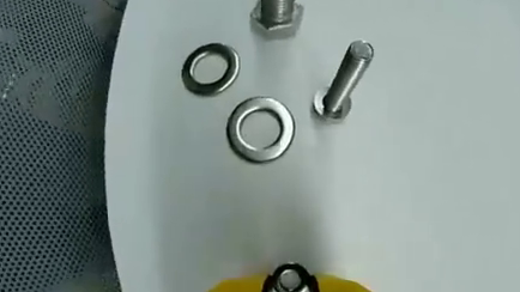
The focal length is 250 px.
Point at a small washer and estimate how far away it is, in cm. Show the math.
Position in the image: (267, 153)
Edge pixels: (227, 129), (294, 129)
Size in the image = 294 - 227 = 67 px
Actual size ≈ 3.7 cm
Depth = focal length · actual size / size in the image = 250 · 3.7 / 67 = 13.8 cm
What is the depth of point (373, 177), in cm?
13.5
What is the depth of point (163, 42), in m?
0.15
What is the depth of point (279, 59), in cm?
14.6
